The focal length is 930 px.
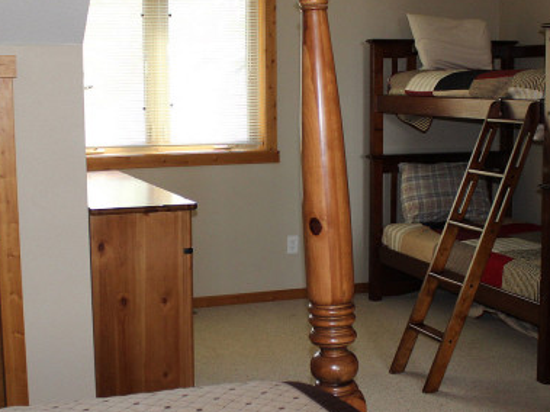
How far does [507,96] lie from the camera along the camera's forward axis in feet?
14.5

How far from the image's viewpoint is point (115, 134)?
5.48 m

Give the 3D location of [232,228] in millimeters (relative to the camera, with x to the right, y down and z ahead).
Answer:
(-259, 138, 5715)

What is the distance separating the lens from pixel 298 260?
5.89 metres

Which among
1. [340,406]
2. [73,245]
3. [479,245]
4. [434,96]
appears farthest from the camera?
[434,96]

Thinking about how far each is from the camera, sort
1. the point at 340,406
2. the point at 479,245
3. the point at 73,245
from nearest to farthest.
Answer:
the point at 340,406 < the point at 73,245 < the point at 479,245

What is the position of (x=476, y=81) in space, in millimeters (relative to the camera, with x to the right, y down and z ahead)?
(1008, -620, 4671)

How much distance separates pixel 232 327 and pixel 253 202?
852 millimetres

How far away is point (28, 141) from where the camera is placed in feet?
9.63

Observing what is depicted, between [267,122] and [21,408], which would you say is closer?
[21,408]

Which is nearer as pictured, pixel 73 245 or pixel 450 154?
pixel 73 245

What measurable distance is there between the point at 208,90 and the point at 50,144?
2.75 meters

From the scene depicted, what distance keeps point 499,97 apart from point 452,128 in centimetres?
166

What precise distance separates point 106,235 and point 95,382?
0.51 metres

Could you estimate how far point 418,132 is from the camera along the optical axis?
600cm

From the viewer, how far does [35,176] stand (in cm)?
296

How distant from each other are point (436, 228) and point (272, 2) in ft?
5.48

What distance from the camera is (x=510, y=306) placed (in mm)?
4407

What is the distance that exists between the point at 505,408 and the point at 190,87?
2713mm

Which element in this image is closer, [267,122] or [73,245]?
[73,245]

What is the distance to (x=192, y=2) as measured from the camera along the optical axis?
219 inches

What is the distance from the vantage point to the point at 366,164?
5.90 meters

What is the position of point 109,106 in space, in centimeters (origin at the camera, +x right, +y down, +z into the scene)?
(-97, -58, 546)
